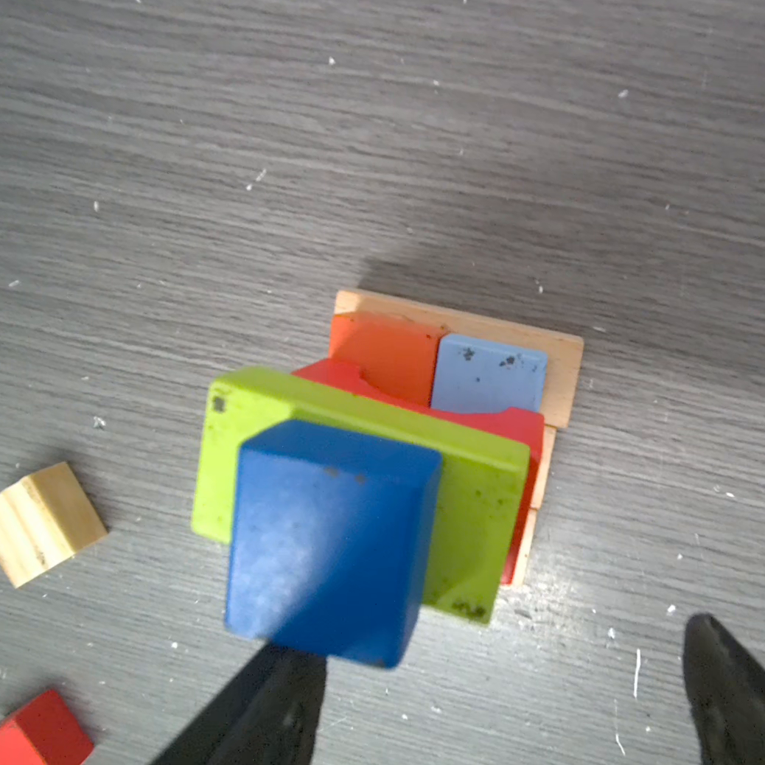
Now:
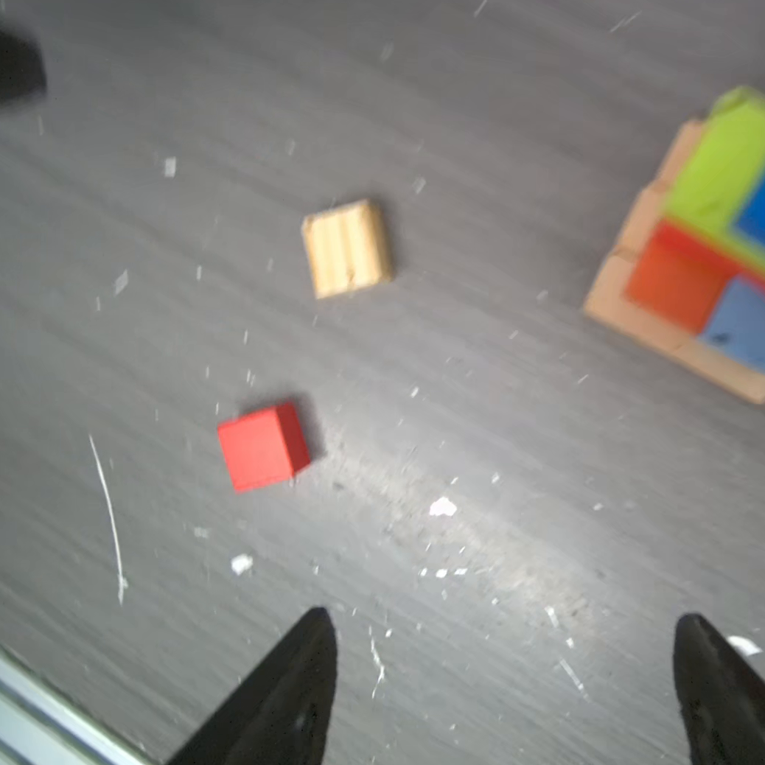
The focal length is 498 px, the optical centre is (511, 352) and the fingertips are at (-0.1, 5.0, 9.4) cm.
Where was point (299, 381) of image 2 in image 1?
[52, 664]
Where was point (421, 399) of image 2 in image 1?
[184, 650]
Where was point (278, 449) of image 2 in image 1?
[36, 759]
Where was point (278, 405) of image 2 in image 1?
[40, 695]
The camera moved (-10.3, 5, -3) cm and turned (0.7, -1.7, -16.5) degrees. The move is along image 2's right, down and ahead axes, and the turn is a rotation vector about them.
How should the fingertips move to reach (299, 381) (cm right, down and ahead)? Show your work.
Match in image 1: (52, 664)
Lens distortion: small
Without the rotation = (52, 664) rotated by (-0.7, 1.7, 16.5) degrees = (8, 525)
Parallax in x = 8 − 299 = -291 px
Pixels from centre = 8 − 511 = -503 px
Depth = (focal length × move right − pixels from centre × move ahead) / parallax = (498 × (-10.3) − (-503) × (-3)) / (-291) = (-5129.4 − 1509) / (-291) = -6638.4 / (-291) = 22.8 cm
Right of the camera = (x − centre x) × depth / focal length = (299 − 511) × 22.8 / 498 = -9.7 cm
Down from the camera = (y − centre y) × depth / focal length = (381 − 352) × 22.8 / 498 = 1.3 cm
Offset = (right, down, depth) − fingertips = (-9.7, 1.3, 22.8) − (-0.1, 5.0, 9.4) = (-9.6, -3.7, 13.4) cm
Is that point where the fingertips would close? no
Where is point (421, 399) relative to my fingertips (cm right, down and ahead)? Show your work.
Match in image 1: (184, 650)
Lens distortion: small
Without the rotation = (184, 650) rotated by (-0.7, 1.7, 16.5) degrees = (132, 550)
Parallax in x = 132 − 421 = -289 px
Pixels from centre = 132 − 511 = -379 px
Depth = (focal length × move right − pixels from centre × move ahead) / parallax = (498 × (-10.3) − (-379) × (-3)) / (-289) = (-5129.4 − 1137) / (-289) = -6266.4 / (-289) = 21.7 cm
Right of the camera = (x − centre x) × depth / focal length = (421 − 511) × 21.7 / 498 = -3.9 cm
Down from the camera = (y − centre y) × depth / focal length = (399 − 352) × 21.7 / 498 = 2.0 cm
Offset = (right, down, depth) − fingertips = (-3.9, 2.0, 21.7) − (-0.1, 5.0, 9.4) = (-3.8, -3.0, 12.3) cm
Is that point where the fingertips would close? no
